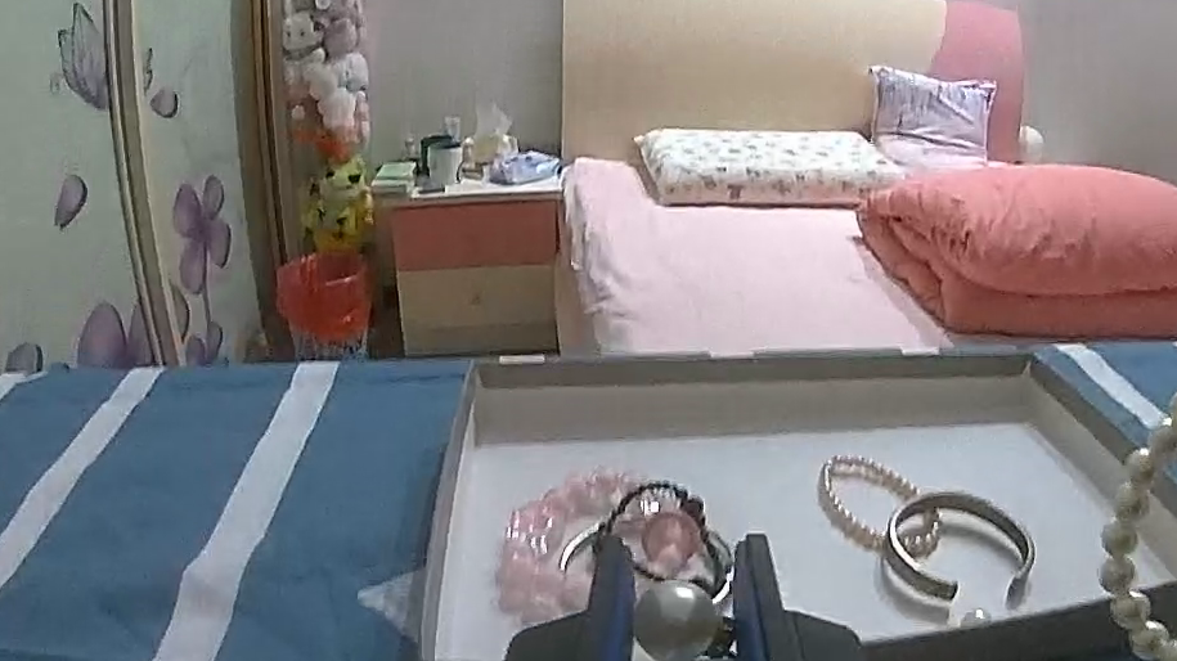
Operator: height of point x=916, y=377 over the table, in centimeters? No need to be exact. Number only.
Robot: 2
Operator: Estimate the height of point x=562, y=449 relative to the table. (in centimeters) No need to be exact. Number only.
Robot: 0
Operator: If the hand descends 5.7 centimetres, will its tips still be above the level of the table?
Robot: Yes
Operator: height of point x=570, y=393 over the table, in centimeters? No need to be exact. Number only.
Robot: 2
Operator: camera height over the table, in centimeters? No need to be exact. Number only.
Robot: 21
